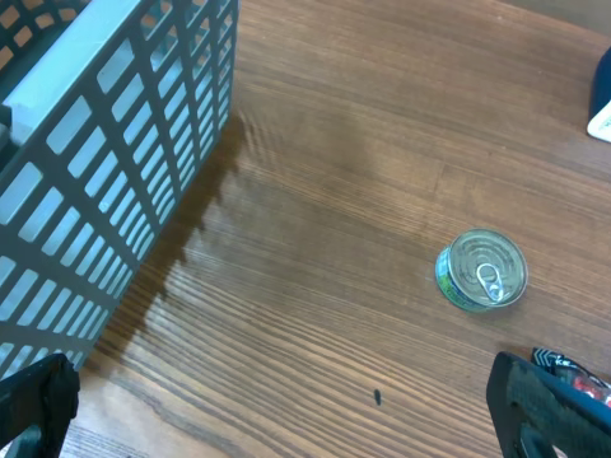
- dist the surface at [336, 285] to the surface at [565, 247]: 9.7 inches
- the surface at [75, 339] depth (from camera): 11.1 inches
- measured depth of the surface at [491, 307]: 14.8 inches
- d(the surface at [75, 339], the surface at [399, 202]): 12.7 inches
